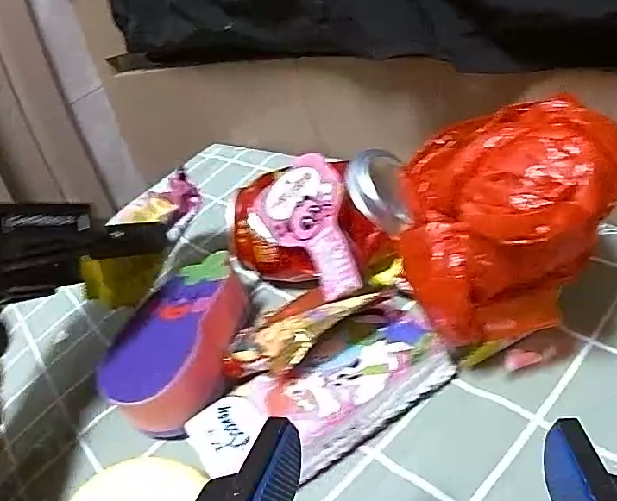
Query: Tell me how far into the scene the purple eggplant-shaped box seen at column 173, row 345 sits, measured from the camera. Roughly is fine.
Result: The purple eggplant-shaped box seen at column 173, row 345 sits about 10 in away.
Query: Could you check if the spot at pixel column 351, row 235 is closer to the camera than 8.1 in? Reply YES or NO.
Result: NO
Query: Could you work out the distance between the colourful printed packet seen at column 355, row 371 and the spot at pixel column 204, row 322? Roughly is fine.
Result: Best guess: 4 in.
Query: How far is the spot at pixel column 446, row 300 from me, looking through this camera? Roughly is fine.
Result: That's 8 in.
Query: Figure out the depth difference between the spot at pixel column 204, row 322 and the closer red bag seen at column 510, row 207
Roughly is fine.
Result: By about 4 in.
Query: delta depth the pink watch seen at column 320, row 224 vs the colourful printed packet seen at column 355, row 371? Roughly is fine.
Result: Around 3 in, I think.
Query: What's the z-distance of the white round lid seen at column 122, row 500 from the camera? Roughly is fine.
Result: Its depth is about 9 in.
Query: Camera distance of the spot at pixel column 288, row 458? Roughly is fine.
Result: 4 in.
